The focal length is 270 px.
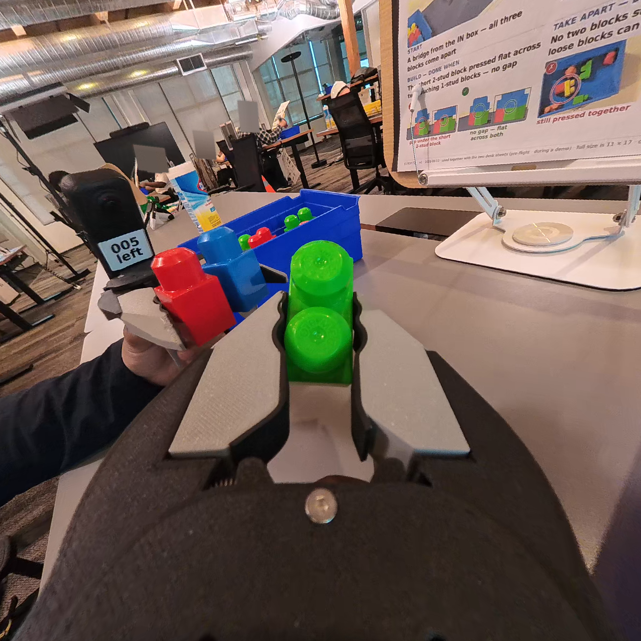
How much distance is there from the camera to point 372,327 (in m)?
0.105

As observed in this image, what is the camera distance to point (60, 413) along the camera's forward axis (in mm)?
277

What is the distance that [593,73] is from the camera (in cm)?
20.0

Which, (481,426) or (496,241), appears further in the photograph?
(496,241)

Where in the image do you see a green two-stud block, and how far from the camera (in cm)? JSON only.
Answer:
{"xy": [321, 312], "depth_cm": 10.6}

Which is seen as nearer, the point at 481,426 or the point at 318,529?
the point at 318,529

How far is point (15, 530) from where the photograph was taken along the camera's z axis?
3.814 ft

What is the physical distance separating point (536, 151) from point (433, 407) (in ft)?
0.949

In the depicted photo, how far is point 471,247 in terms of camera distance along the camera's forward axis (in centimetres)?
39.2

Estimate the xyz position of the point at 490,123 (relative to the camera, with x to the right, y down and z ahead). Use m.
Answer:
(0.164, -0.190, 0.258)

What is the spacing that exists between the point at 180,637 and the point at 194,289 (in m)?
0.157

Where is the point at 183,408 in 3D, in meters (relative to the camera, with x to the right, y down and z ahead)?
(-0.037, 0.024, 0.072)

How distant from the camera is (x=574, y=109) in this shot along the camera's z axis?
21.4 cm

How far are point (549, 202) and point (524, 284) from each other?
0.242m

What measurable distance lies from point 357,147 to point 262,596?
130.43 inches

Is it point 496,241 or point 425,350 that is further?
point 496,241

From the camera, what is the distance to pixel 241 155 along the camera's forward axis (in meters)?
2.273

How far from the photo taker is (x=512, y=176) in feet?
0.818

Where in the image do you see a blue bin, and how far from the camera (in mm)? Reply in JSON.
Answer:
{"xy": [333, 232], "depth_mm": 413}
